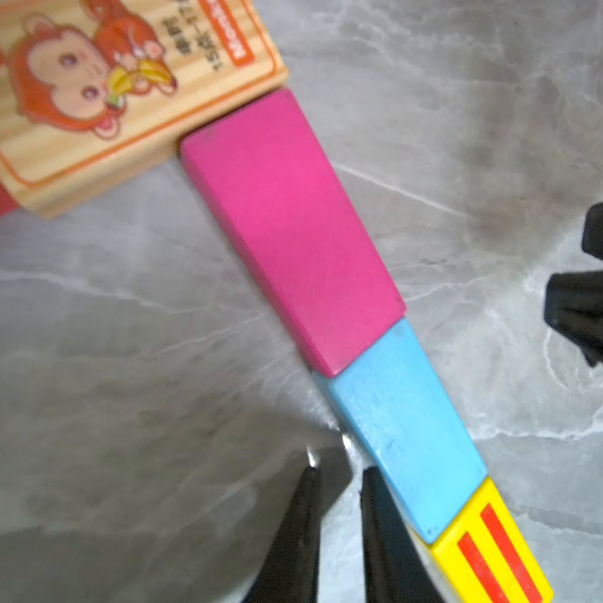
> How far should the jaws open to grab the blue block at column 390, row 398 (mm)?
28 mm
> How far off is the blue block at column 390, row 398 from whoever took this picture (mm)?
92 mm
